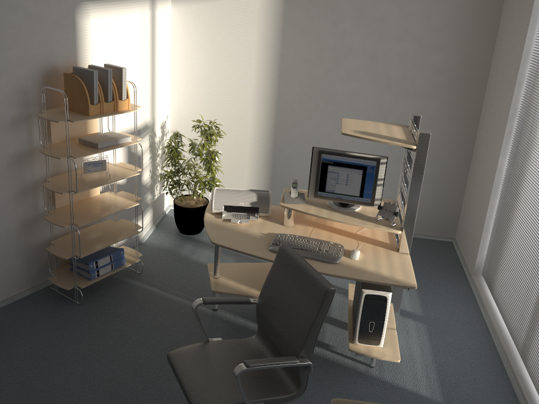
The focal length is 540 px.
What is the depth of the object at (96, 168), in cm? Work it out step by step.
Edges: (82, 167), (108, 167)
True size ~ 19.0 cm
Size in pixels = 108 - 82 = 26 px
Depth = focal length * true size / size in pixels = 540 * 19.0 / 26 = 394.6 cm
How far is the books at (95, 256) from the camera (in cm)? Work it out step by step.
Edges: (76, 265), (124, 250)
True size ~ 38.2 cm
Size in pixels = sqrt((124 - 76)**2 + (265 - 250)**2) = 50 px
Depth = focal length * true size / size in pixels = 540 * 38.2 / 50 = 412.6 cm
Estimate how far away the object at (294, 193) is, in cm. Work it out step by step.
Edges: (294, 179), (294, 203)
True size ~ 17.5 cm
Size in pixels = 203 - 179 = 24 px
Depth = focal length * true size / size in pixels = 540 * 17.5 / 24 = 393.8 cm
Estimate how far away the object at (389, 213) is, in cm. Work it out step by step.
Edges: (384, 201), (394, 225)
True size ~ 17.6 cm
Size in pixels = sqrt((394 - 384)**2 + (225 - 201)**2) = 26 px
Depth = focal length * true size / size in pixels = 540 * 17.6 / 26 = 365.5 cm
